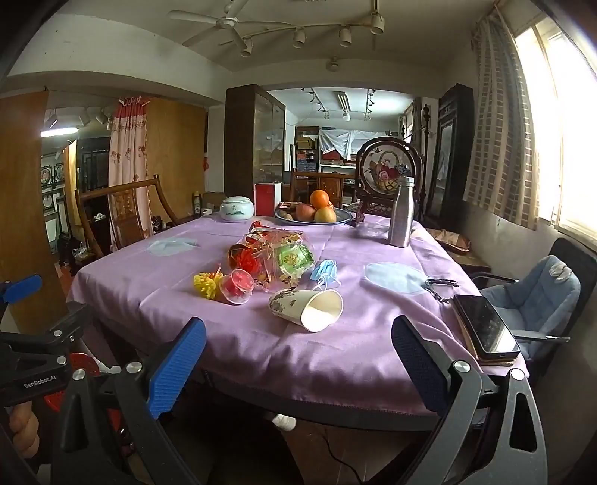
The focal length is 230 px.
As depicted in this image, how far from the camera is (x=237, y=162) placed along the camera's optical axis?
8.585 feet

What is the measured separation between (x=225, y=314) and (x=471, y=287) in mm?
478

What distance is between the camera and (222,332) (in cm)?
27.0

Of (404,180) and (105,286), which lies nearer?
(105,286)

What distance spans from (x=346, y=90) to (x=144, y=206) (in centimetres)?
343.2

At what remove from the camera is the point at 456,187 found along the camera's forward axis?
60.68 inches

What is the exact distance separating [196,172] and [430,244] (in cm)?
276.0

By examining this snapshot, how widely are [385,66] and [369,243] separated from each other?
253.3 centimetres

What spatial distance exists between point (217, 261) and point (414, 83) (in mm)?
2779

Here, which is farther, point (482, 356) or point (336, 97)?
point (336, 97)

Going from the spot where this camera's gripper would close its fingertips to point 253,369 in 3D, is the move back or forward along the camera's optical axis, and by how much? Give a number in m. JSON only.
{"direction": "forward", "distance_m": 0.113}

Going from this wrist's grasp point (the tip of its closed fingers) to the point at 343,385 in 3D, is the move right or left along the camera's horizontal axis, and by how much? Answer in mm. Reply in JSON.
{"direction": "right", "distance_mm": 47}

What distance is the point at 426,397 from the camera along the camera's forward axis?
6.8 cm

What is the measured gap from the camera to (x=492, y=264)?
1149 millimetres

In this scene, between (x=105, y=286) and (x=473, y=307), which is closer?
(x=473, y=307)

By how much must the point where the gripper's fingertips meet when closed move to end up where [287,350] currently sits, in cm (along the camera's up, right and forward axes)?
(-7.3, -1.5, 11.7)

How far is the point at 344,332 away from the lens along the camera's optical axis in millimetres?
286

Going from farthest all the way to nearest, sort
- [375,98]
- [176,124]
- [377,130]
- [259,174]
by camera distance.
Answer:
[377,130], [375,98], [259,174], [176,124]

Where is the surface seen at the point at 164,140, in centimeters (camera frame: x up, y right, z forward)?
(119.6, -142.8, 188.7)

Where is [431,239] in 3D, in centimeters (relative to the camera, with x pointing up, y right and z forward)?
(5.2, 45.6, 70.4)

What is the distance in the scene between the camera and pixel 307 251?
0.452 m

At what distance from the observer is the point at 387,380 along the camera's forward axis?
0.210 meters

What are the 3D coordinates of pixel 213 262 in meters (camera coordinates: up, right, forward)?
(-0.017, -0.197, 0.496)

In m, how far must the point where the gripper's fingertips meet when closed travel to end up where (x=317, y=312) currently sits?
0.181

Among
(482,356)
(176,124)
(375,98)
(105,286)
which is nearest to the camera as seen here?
(482,356)

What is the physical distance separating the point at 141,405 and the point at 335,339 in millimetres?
251

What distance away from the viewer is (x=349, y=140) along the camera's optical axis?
4852 millimetres
